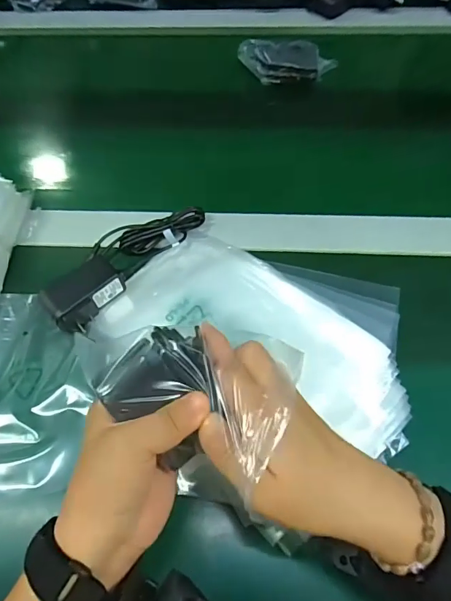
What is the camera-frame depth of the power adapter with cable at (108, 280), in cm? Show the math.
Opposite edges: (60, 329), (194, 207)
True span across the line of sight ≈ 18.1 cm
Span in pixels = √((194 − 60)² + (329 − 207)²) = 181 px
Focal length ≈ 430 px
Depth = focal length × true span ÷ span in pixels = 430 × 18.1 ÷ 181 = 43.0 cm
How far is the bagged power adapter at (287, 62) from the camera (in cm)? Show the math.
Opposite edges: (239, 60), (337, 62)
True span across the line of sight ≈ 14.0 cm
Span in pixels = √((337 − 239)² + (62 − 60)²) = 98 px
Depth = focal length × true span ÷ span in pixels = 430 × 14.0 ÷ 98 = 61.4 cm
